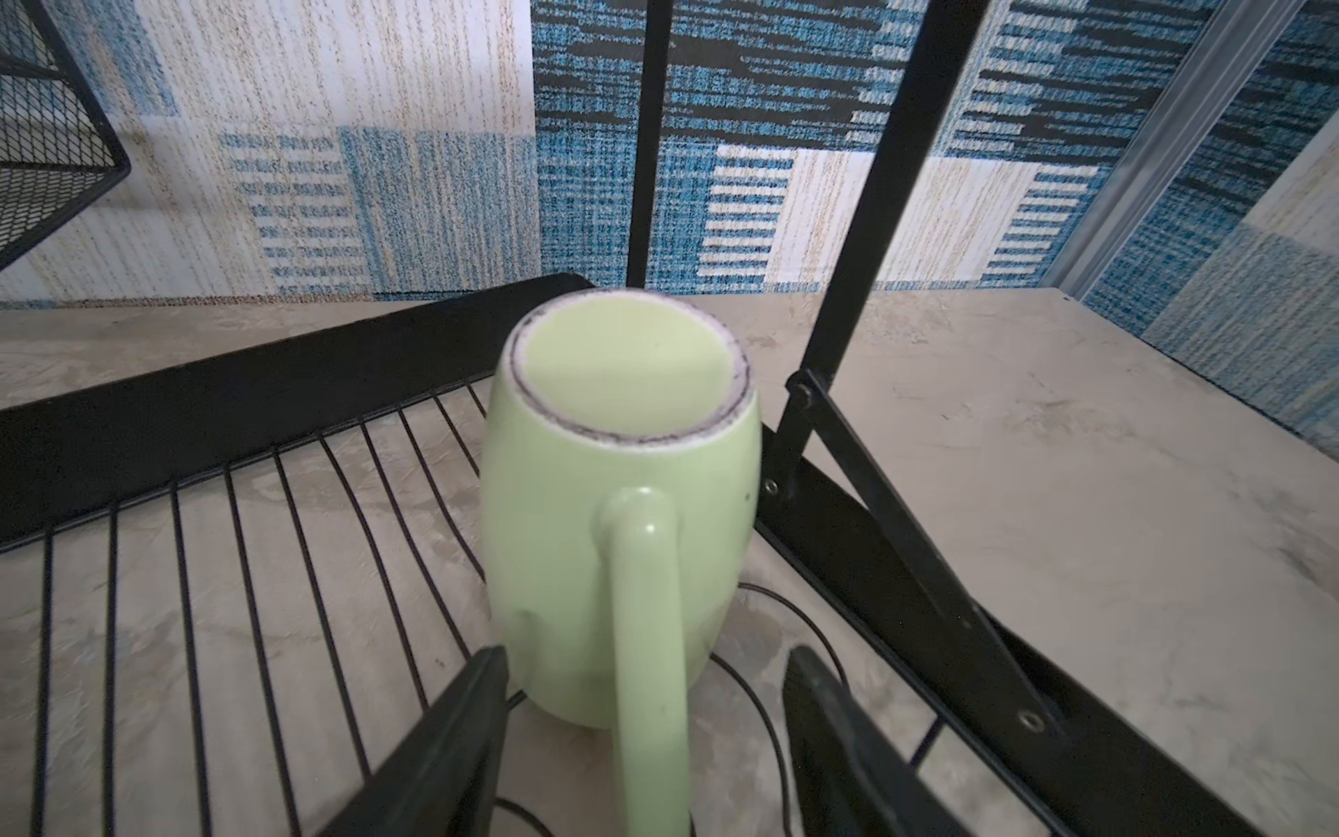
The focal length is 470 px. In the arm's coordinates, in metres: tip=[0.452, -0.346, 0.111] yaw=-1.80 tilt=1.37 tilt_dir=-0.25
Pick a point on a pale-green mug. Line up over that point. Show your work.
Pale-green mug: pixel (622, 507)
Spot straight below the gripper: (648, 671)
Error right in the picture ~ -0.009 m
Error up in the picture ~ 0.014 m
Picture right, in the arm's axes = (cos(yaw), sin(yaw)) = (cos(-1.80), sin(-1.80)) = (-0.227, -0.974)
Picture up, in the arm's axes = (-sin(yaw), cos(yaw)) = (0.974, -0.227)
Move = error right * picture right + error up * picture up = -0.009 * (-0.227, -0.974) + 0.014 * (0.974, -0.227) = (0.016, 0.006) m
Target = tip + move = (0.452, -0.346) + (0.016, 0.006) = (0.468, -0.340) m
Length of the move = sqrt(0.016**2 + 0.006**2) = 0.017 m
Already lined up (within 0.02 m)? 0.017 < 0.02, so yes
